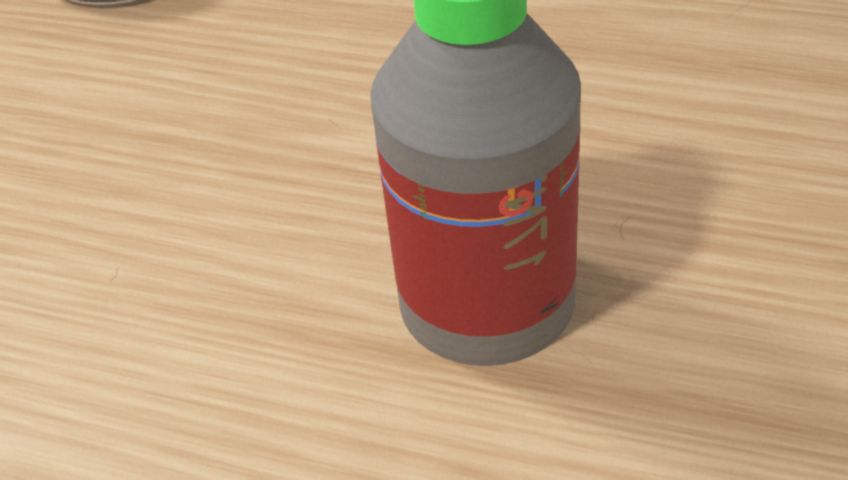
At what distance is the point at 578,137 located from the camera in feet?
1.07

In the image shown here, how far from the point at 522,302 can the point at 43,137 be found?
22.7 centimetres

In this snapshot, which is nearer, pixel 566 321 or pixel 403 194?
pixel 403 194

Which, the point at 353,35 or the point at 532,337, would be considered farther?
the point at 353,35

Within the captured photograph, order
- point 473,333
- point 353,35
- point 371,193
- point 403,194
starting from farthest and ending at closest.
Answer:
point 353,35 → point 371,193 → point 473,333 → point 403,194

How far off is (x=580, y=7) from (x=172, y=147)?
186 millimetres

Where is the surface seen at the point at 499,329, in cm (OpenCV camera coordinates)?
(2.3, 2.8, 35.4)

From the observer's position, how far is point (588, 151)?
434 millimetres

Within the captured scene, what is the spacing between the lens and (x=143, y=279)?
40.5 centimetres

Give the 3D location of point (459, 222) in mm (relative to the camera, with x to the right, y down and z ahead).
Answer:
(10, -5, 321)

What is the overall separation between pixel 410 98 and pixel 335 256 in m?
0.11

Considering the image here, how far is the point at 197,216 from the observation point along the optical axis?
1.396 feet

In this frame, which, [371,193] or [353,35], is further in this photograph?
[353,35]

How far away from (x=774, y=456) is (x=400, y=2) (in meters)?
0.27

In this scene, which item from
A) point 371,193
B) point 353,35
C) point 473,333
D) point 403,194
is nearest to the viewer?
point 403,194

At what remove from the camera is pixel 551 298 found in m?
0.35

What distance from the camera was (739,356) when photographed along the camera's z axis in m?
0.36

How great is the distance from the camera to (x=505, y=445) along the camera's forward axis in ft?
1.13

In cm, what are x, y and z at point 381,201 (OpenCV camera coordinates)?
(-1.6, -1.4, 42.3)

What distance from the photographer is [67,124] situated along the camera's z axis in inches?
18.49

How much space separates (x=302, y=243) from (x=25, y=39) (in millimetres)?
194

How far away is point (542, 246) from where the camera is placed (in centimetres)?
33.5

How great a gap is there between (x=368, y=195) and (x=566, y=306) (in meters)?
0.10
